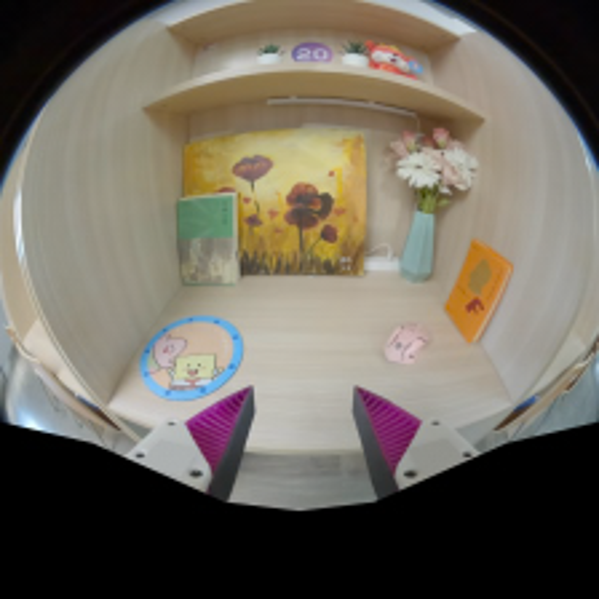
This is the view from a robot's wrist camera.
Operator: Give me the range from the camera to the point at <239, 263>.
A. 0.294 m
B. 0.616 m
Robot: B.
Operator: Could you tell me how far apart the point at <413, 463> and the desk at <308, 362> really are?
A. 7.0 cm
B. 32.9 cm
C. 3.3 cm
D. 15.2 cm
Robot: B.
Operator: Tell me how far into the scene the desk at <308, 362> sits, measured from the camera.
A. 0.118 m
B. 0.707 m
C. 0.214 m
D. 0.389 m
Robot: D.
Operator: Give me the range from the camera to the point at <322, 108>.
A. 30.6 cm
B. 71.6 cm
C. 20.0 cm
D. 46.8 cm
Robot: D.
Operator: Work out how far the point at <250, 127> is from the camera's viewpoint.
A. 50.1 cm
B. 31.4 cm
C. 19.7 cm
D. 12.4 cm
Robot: A.
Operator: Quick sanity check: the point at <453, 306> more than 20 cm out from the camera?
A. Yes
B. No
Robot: A.
